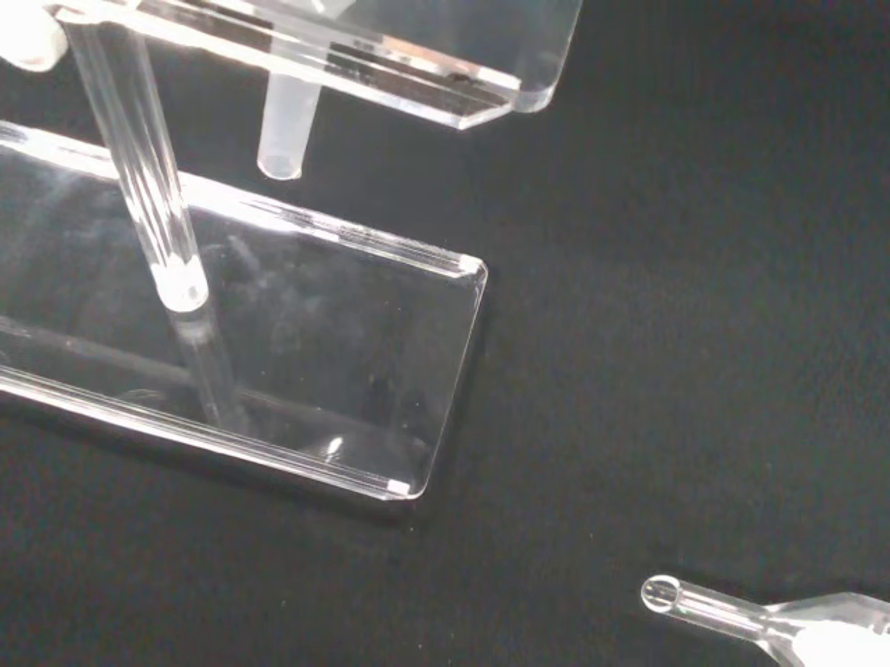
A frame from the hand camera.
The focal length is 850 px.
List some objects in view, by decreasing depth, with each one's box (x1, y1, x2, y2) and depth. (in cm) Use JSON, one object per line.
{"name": "clear acrylic rack", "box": [0, 0, 580, 500], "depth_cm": 29.5}
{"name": "clear glass flask", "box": [641, 575, 890, 667], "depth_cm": 25.3}

